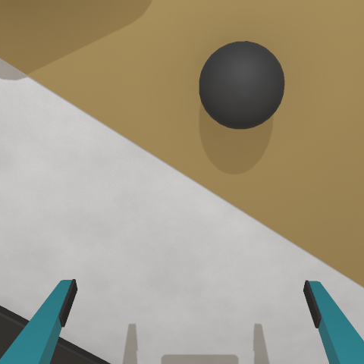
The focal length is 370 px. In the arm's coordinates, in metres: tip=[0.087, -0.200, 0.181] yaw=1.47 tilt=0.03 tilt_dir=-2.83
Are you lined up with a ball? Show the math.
Ball: pixel (241, 85)
Going straight down, the gripper lands at: (194, 162)
Gap right in the picture ≈ 0.022 m
Gap up in the picture ≈ 0.060 m
Picture right, in the arm's axes = (cos(yaw), sin(yaw)) = (cos(1.47), sin(1.47)) = (0.101, 0.995)
Picture up, in the arm's axes = (-sin(yaw), cos(yaw)) = (-0.995, 0.101)
Move = gap right × picture right + gap up × picture up = 0.022 × (0.101, 0.995) + 0.060 × (-0.995, 0.101) = (-0.057, 0.028) m
Target = tip + move = (0.087, -0.200) + (-0.057, 0.028) = (0.030, -0.172) m
Length of the move = √((-0.057)² + 0.028²) = 0.064 m
Lined up (within 0.02 m)? 0.064 ≥ 0.02, so no
